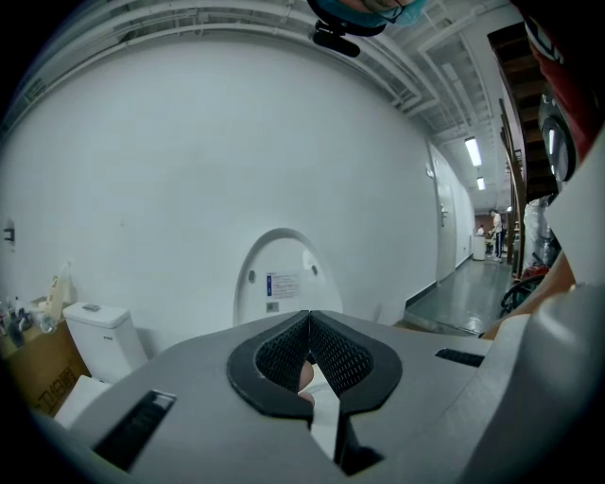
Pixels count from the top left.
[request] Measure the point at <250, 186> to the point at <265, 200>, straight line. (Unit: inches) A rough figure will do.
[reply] 3
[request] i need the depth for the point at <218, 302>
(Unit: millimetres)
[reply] 534
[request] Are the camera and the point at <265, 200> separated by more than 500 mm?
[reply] Yes.
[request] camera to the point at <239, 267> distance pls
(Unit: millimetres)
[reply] 562
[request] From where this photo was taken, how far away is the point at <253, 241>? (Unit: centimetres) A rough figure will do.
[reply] 58
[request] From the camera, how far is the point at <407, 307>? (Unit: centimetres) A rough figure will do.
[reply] 111
